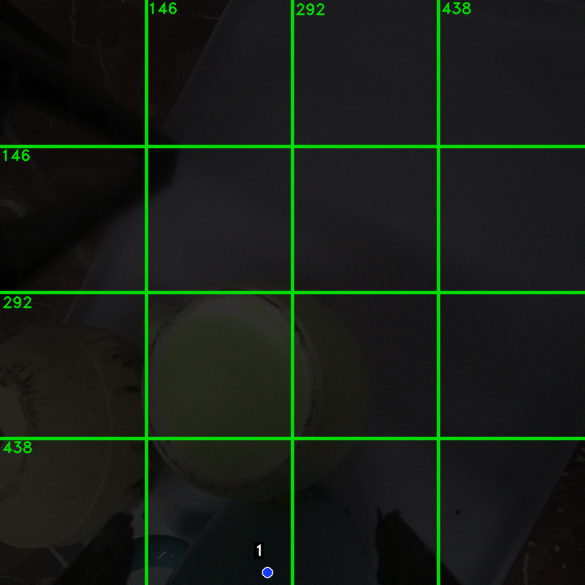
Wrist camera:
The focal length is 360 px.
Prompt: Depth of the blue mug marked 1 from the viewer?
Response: 11.5 centimetres

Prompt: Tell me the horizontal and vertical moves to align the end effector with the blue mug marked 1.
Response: 0.7 centimetres to the right; 3.1 centimetres down

